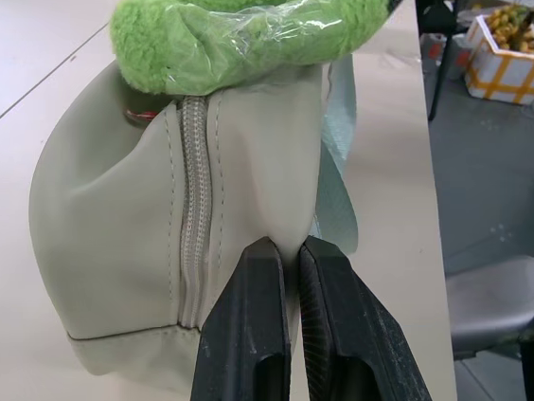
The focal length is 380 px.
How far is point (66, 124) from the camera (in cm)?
10.9
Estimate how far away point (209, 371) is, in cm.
6.0
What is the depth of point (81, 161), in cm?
10.8
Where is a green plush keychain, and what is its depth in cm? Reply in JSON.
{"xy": [179, 43], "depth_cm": 9.5}
